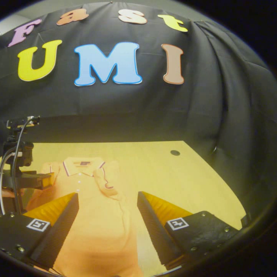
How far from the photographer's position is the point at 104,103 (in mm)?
598

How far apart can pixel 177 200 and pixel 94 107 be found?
1.967ft

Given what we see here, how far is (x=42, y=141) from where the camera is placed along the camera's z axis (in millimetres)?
569

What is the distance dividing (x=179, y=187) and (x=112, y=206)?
0.816 feet

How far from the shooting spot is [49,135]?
57.3cm

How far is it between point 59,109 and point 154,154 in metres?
0.566

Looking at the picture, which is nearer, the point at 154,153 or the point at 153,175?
the point at 153,175

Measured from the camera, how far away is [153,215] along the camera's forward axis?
9.2 centimetres

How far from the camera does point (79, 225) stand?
0.212 m

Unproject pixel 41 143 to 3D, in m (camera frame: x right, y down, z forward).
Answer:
(-0.572, 0.027, 0.562)

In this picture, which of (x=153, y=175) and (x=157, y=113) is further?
(x=157, y=113)

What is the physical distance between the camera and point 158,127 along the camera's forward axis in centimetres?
72.7

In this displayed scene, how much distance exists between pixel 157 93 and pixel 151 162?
0.416m

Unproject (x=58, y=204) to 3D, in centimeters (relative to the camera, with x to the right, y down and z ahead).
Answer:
(-7.9, 8.0, 9.1)

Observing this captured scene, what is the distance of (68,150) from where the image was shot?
53.9 centimetres

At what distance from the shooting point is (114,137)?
0.685 meters

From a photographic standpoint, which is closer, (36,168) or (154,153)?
(36,168)

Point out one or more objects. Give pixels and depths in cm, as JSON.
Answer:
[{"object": "shirt", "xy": [91, 220], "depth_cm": 24.0}]
